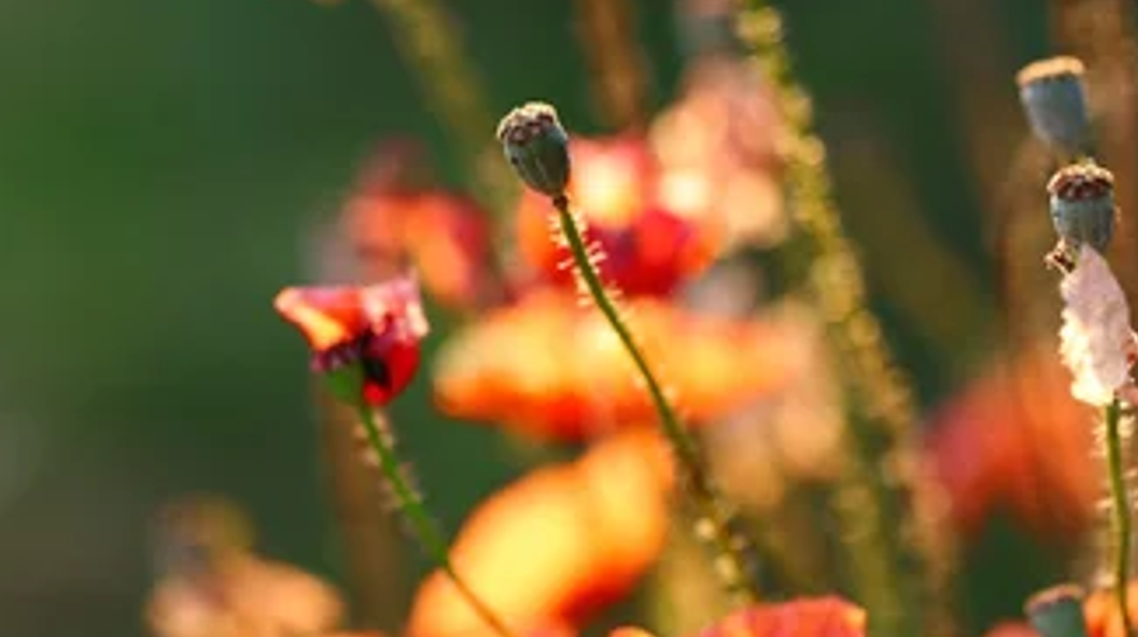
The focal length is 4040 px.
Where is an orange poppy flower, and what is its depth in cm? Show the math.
Location: (593, 369)
Edge pixels: (435, 372), (796, 358)
Size in the image = √((796 − 435)² + (372 − 358)²) = 361 px
True size ≈ 5.5 cm
Depth = focal length × true size / size in the image = 4040 × 5.5 / 361 = 61.6 cm
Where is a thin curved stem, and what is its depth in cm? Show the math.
Location: (667, 421)
Edge pixels: (554, 197), (754, 600)
Size in the image = √((754 − 554)² + (600 − 197)²) = 450 px
True size ≈ 5.8 cm
Depth = focal length × true size / size in the image = 4040 × 5.8 / 450 = 52.1 cm
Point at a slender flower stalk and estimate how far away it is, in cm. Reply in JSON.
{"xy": [845, 306], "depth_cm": 56.2}
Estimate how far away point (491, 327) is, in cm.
61.6
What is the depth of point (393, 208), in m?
0.631
